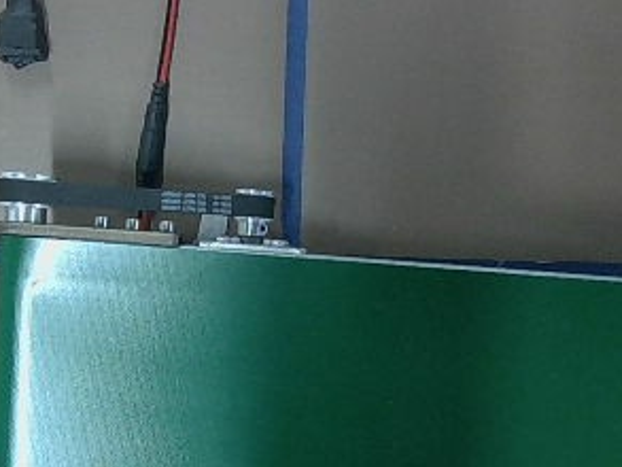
the spot at pixel (429, 147) distance to camera: 50.0 centimetres.
the spot at pixel (71, 289) to the spot at pixel (389, 234) straight line: 16.6 centimetres.
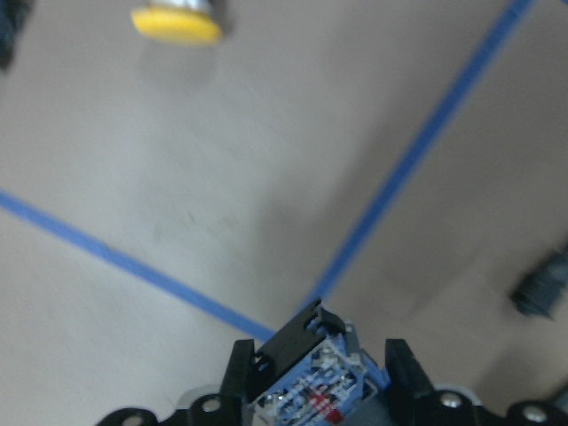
the spot at pixel (68, 35) distance to camera: 22.2 centimetres.
the spot at pixel (402, 133) to the spot at pixel (114, 397) straight line: 25.6 centimetres.
